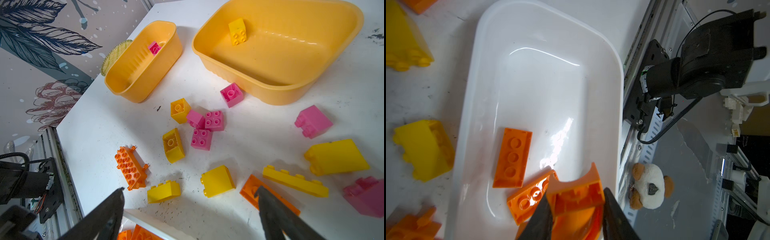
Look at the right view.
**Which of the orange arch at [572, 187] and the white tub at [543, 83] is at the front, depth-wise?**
orange arch

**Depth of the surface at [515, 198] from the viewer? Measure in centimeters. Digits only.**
16.5

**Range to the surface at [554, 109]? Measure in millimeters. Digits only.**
202

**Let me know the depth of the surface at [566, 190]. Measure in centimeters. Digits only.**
7.5

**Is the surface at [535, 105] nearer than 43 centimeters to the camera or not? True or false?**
true

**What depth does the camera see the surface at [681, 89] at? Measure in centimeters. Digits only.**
21.4

